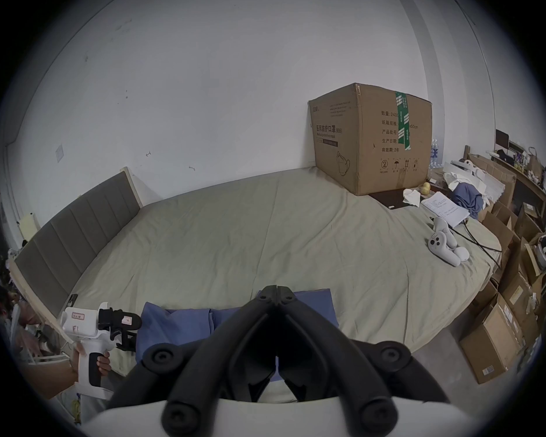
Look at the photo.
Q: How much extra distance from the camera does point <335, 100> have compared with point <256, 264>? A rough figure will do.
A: Around 0.20 metres
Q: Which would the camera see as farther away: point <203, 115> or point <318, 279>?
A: Point <203, 115>
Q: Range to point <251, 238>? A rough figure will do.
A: Around 0.53 metres
